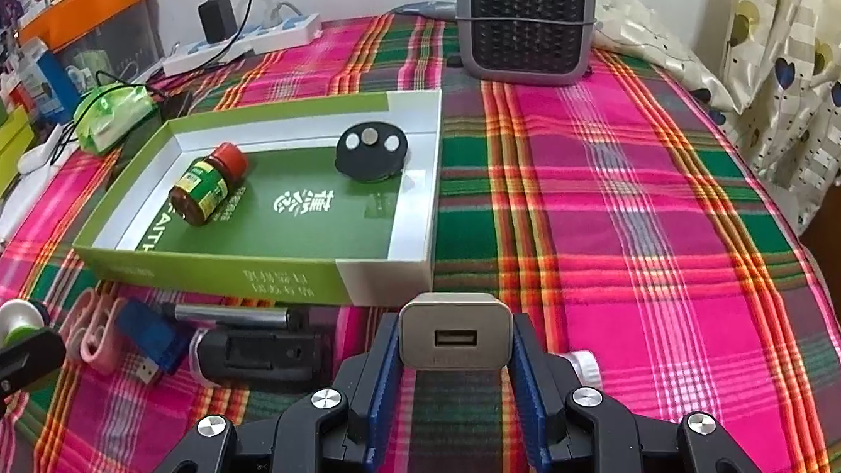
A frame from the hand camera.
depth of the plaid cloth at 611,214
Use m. 0.216
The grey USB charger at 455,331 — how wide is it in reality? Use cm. 2.3
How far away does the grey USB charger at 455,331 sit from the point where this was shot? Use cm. 10.9
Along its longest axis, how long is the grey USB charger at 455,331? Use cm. 3.3
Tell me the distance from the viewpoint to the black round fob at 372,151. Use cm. 23.6
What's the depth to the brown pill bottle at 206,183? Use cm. 20.9
